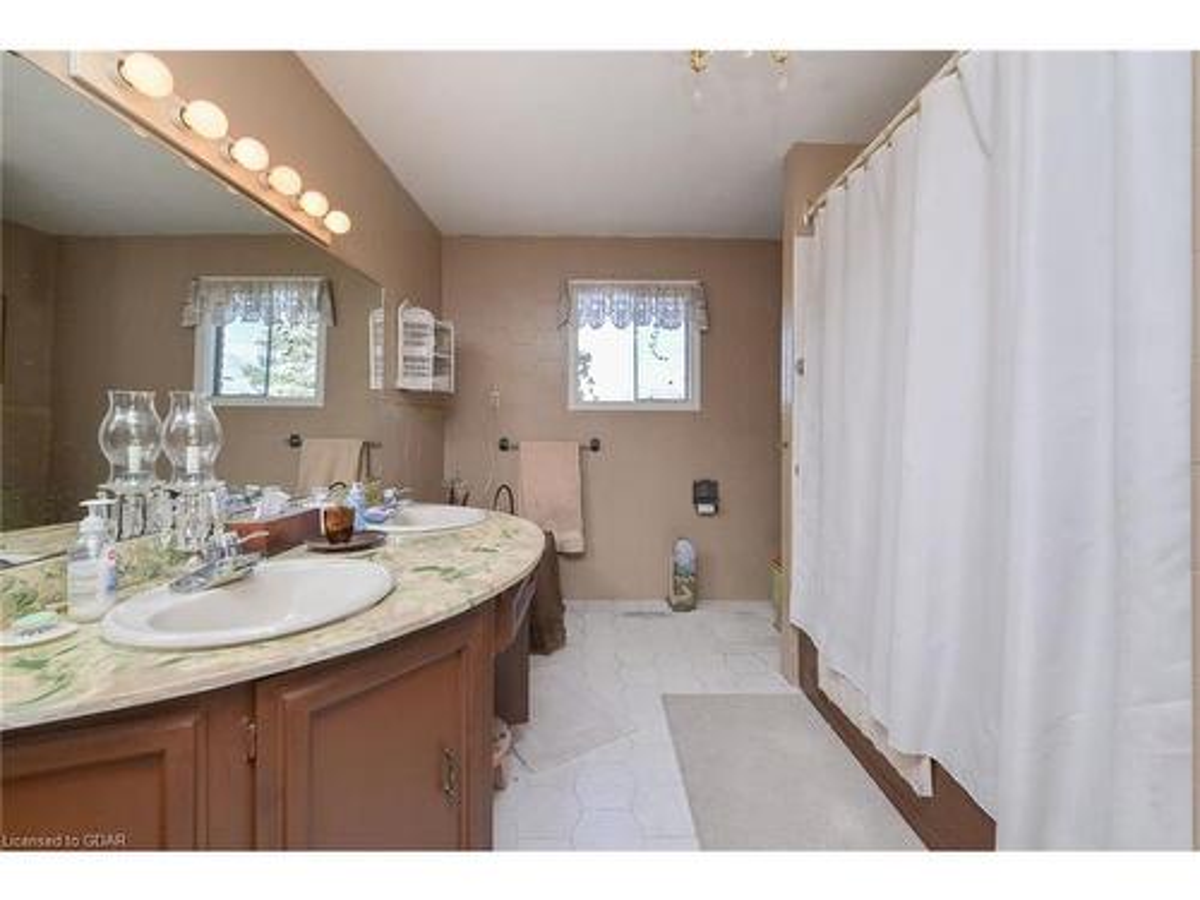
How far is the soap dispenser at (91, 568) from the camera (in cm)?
83.2
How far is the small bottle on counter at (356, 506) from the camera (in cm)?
163.3
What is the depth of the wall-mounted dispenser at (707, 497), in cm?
311.3
